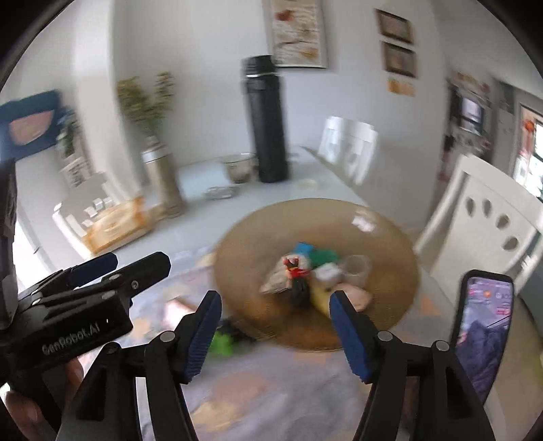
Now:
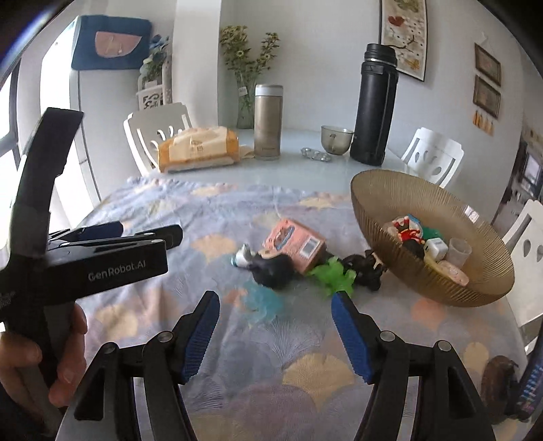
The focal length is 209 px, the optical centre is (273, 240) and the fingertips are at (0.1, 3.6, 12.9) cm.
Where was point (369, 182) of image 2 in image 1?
[252, 225]
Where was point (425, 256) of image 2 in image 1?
[311, 290]
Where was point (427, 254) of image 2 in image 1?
[315, 287]
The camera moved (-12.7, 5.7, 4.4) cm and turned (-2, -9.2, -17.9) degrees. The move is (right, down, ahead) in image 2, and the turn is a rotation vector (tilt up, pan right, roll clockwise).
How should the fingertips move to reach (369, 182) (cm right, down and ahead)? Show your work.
In image 1: (252, 225)
Lens distortion: too large to triangulate
Depth by eye: about 28.0 cm
Right of the camera: about 14.2 cm
Down from the camera: about -8.7 cm
Offset = (right, down, depth) - fingertips = (14.2, -8.7, 28.0) - (0.1, 3.6, 12.9) = (14.1, -12.3, 15.1) cm
Between the fingers? no
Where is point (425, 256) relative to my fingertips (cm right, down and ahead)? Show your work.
In image 1: (311, 290)
Lens distortion: too large to triangulate
Depth by eye: about 22.5 cm
Right of the camera: about 20.2 cm
Down from the camera: about 2.1 cm
Offset = (right, down, depth) - fingertips = (20.2, 2.1, 22.5) - (0.1, 3.6, 12.9) = (20.1, -1.5, 9.6) cm
Between the fingers? no
